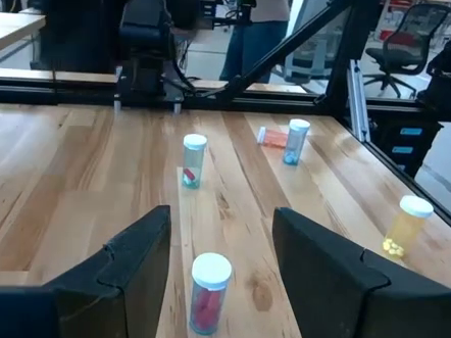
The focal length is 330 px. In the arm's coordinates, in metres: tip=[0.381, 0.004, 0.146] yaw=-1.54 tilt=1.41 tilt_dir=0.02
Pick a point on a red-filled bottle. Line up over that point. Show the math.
Red-filled bottle: pixel (209, 290)
Going straight down, the gripper lands: below the picture
Error right in the picture ≈ 0.005 m
Error up in the picture ≈ 0.062 m
Picture right, in the arm's axes = (cos(yaw), sin(yaw)) = (cos(-1.54), sin(-1.54)) = (0.031, -1.000)
Picture up, in the arm's axes = (-sin(yaw), cos(yaw)) = (1.000, 0.031)
Move = error right * picture right + error up * picture up = 0.005 * (0.031, -1.000) + 0.062 * (1.000, 0.031) = (0.062, -0.003) m
Target = tip + move = (0.381, 0.004) + (0.062, -0.003) = (0.443, 0.001) m
Length of the move = sqrt(0.062^2 + (-0.003)^2) = 0.062 m
Lined up before the move (within 0.02 m)? 0.062 >= 0.02, so no
